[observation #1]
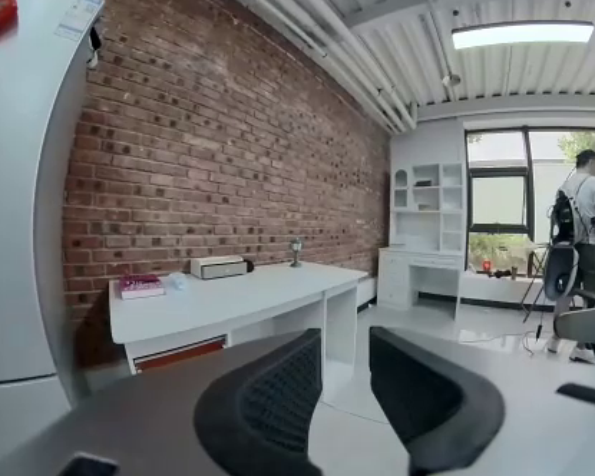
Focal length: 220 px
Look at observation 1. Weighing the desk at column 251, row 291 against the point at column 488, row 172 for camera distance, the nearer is the desk at column 251, row 291.
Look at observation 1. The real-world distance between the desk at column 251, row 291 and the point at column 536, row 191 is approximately 12.4 feet.
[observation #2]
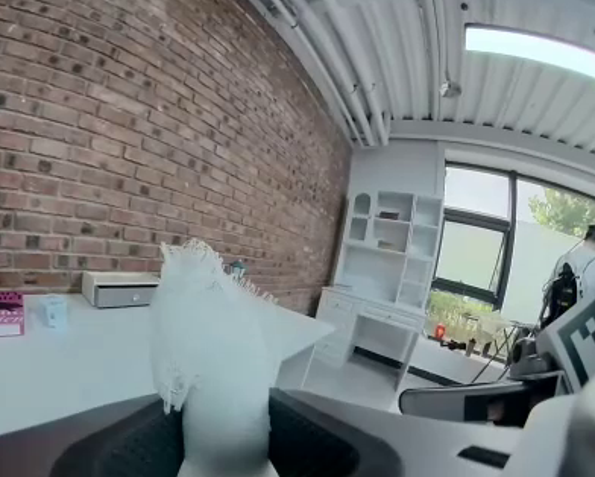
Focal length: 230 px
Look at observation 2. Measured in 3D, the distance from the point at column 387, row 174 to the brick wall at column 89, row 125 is 10.1 feet.
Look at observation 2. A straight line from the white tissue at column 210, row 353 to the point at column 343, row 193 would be 10.2 feet long.
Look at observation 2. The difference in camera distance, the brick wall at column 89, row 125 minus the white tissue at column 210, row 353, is 1.5 feet.
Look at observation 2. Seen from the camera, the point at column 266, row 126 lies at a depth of 4.6 feet.
